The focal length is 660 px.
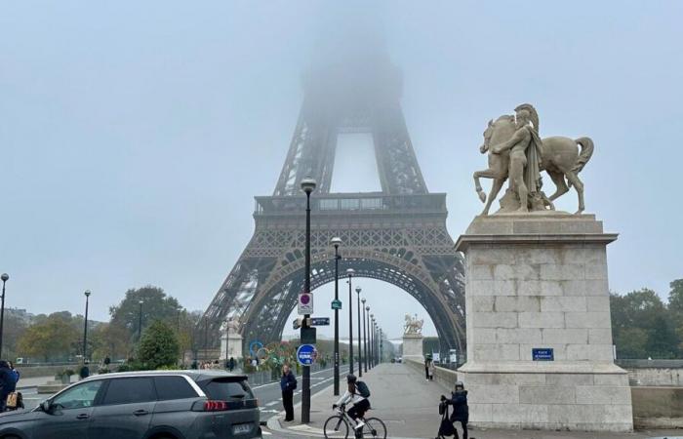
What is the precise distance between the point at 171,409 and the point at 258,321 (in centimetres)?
6321

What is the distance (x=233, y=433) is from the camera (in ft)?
34.0

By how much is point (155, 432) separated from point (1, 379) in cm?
918

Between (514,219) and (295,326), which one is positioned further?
(295,326)

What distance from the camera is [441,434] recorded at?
12922 millimetres

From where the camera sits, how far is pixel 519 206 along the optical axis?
16.7m

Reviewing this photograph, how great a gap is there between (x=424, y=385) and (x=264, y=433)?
66.5 ft

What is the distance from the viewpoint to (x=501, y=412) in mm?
15172

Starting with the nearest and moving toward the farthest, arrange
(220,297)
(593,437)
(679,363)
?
1. (593,437)
2. (679,363)
3. (220,297)

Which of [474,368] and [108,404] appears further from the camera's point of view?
[474,368]

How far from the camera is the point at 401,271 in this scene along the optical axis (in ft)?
224

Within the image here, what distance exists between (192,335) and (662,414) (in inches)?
2691

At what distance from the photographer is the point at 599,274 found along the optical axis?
15.7m

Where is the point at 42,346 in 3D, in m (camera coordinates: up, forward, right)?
(-15.02, 77.62, -35.28)

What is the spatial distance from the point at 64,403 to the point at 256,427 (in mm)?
3134

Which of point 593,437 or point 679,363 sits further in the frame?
point 679,363

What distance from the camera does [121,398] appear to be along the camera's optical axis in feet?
34.8

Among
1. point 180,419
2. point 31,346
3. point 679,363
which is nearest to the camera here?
point 180,419

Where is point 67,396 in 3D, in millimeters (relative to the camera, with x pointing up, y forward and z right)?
(-2906, 10797, -4491)

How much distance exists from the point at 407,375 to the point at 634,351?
1627 inches

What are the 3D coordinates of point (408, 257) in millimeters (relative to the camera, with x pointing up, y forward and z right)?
(-3943, 69062, 7016)

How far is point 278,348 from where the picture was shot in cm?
5181

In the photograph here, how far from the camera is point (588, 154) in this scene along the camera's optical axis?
16.9 metres
